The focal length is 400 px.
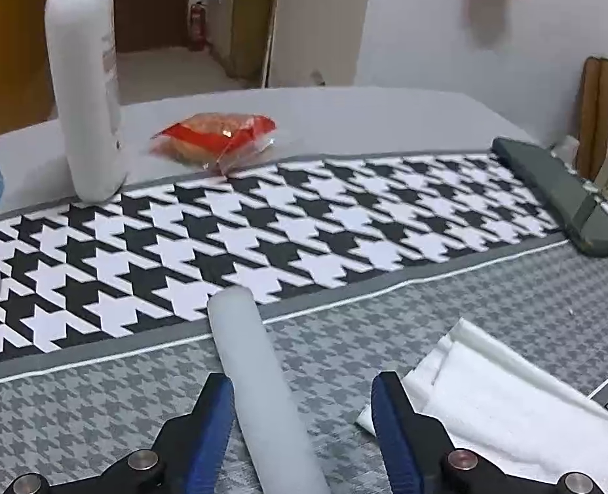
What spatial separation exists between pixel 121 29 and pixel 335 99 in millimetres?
3501

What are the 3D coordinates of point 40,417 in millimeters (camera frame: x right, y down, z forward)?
(-109, 68, 129)

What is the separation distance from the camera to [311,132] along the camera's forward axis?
0.34m

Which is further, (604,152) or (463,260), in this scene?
(604,152)

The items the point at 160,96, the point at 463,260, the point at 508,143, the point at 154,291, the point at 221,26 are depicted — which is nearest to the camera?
the point at 154,291

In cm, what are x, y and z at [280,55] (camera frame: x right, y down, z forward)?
(-11.3, -92.7, 179.1)

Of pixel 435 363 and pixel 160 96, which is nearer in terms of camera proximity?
pixel 435 363

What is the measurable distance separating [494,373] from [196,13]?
3661mm

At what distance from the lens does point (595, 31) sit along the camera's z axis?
1.42 meters

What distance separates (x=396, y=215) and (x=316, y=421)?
5.99 inches

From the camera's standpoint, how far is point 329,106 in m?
0.39

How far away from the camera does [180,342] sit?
0.552 ft

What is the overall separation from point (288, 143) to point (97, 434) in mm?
251

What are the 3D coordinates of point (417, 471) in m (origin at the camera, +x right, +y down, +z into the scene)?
(0.024, 0.046, 0.072)

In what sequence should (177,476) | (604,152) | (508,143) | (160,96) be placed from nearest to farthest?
1. (177,476)
2. (508,143)
3. (604,152)
4. (160,96)

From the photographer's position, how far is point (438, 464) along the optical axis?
7.3cm

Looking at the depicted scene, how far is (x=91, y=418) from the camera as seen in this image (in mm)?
135

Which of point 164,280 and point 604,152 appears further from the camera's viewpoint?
point 604,152

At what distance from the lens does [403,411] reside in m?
0.09

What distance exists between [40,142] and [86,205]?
131 mm

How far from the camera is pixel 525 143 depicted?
37.7 centimetres

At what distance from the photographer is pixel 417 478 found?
0.231ft

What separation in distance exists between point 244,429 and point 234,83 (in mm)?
2727
